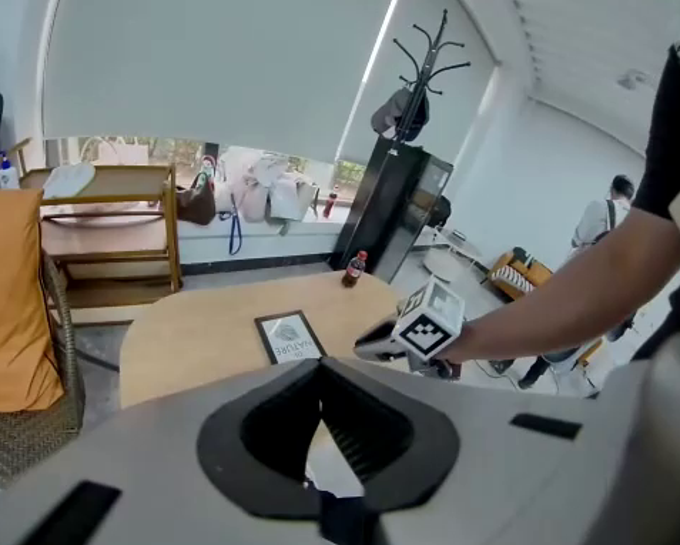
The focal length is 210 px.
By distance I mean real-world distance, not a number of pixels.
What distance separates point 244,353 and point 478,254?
7.874ft

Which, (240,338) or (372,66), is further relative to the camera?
(372,66)

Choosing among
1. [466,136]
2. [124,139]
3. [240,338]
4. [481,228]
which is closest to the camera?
[240,338]

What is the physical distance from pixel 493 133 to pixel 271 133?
272.1 centimetres

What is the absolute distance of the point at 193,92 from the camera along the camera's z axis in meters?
0.671

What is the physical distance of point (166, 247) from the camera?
64.1cm

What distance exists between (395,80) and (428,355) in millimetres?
1769

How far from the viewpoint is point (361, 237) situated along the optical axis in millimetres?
1329

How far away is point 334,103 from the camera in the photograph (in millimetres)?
1111

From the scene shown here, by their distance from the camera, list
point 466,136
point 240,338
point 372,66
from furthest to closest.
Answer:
point 466,136, point 372,66, point 240,338

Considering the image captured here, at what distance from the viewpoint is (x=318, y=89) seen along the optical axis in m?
0.997

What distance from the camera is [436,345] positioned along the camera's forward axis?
0.912 feet

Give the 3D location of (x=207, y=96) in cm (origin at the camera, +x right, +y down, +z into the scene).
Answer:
(-63.4, -85.8, 72.3)

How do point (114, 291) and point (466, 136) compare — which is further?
point (466, 136)

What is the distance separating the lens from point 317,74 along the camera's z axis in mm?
931

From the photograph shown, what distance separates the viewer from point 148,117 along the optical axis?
62.4 cm

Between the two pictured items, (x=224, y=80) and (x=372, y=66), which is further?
(x=372, y=66)

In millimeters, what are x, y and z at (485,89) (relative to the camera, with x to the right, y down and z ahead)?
(1782, -2049, 1763)

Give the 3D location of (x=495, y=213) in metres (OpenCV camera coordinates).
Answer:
(2.341, -0.819, 2.825)

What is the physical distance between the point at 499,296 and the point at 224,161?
338.2 centimetres

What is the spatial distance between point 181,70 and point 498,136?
335.6 cm

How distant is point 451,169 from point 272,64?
4.039 feet

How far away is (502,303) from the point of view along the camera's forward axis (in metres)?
2.495
